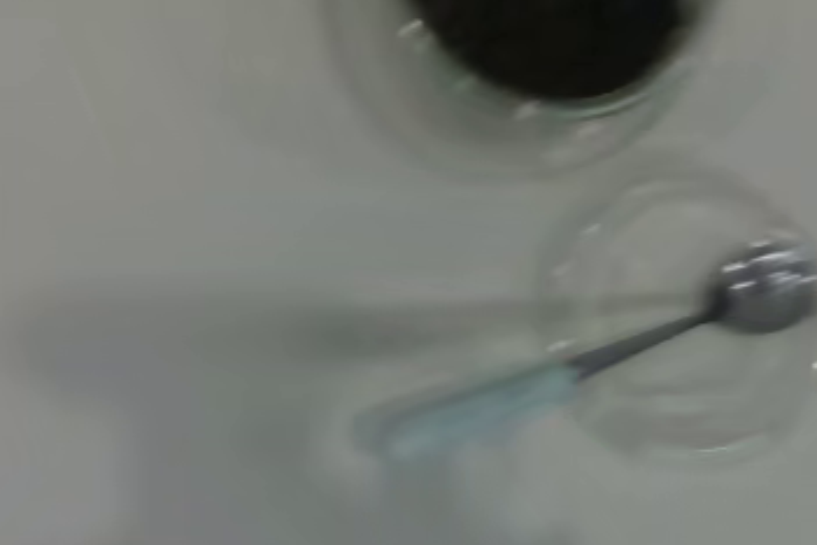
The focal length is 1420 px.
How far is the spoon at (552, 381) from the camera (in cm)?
43.7
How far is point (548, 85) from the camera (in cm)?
35.7
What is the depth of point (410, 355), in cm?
42.4
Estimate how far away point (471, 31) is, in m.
0.354
